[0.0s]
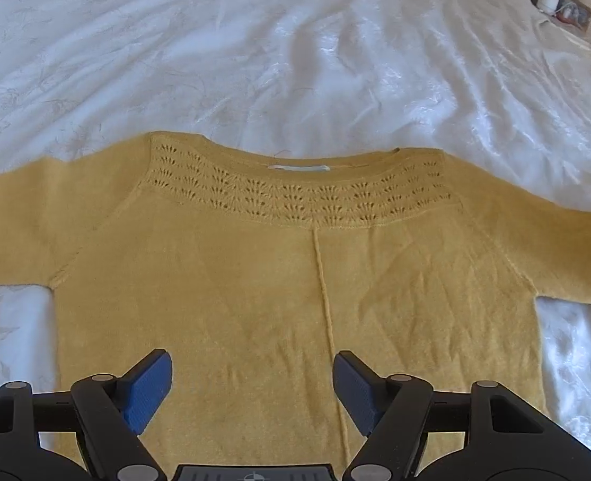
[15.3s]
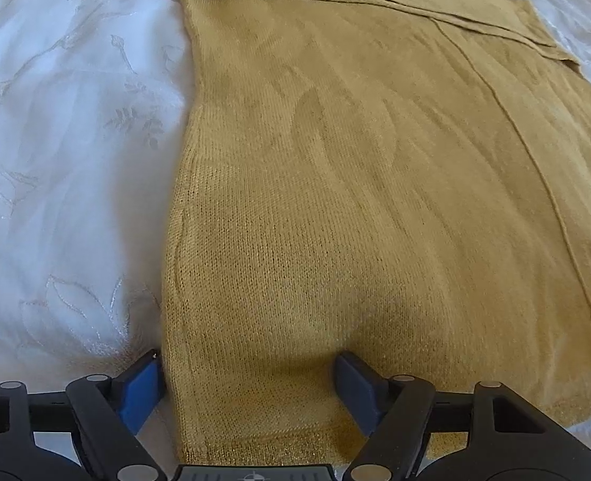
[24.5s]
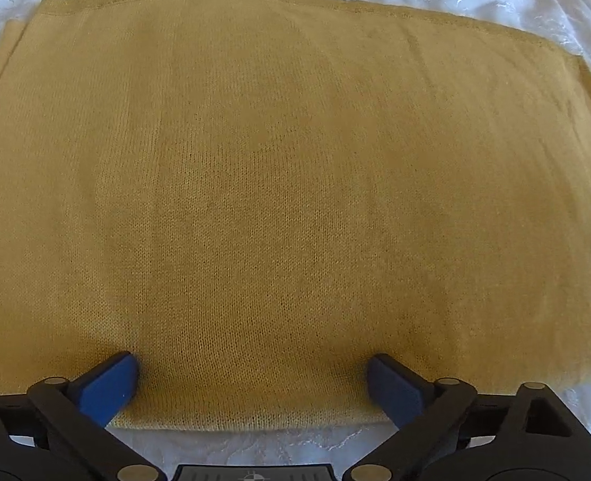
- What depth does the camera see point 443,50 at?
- The depth is 0.217 m.
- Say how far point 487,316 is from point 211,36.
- It comes to 0.193 m.
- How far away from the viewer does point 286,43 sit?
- The camera is 0.195 m from point 286,43.
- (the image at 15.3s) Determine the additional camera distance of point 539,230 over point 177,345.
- Point 539,230 is farther by 0.077 m.
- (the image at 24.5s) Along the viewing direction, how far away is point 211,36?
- About 0.190 m.
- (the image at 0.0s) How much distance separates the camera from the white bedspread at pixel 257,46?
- 0.543 m, roughly.
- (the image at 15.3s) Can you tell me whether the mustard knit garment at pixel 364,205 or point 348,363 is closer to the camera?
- That's point 348,363.
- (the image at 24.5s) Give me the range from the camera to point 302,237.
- 0.154 m, roughly.
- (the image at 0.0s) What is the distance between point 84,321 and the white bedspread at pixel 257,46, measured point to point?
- Looks like 0.460 m.
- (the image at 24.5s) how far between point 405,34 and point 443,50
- 0.026 m or so.
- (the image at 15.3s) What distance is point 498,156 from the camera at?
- 0.219 m, roughly.
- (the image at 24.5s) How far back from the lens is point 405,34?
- I'd estimate 0.219 m.
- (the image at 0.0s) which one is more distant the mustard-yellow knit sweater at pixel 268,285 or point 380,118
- Point 380,118 is farther.
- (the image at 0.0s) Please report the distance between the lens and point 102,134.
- 0.390 m.
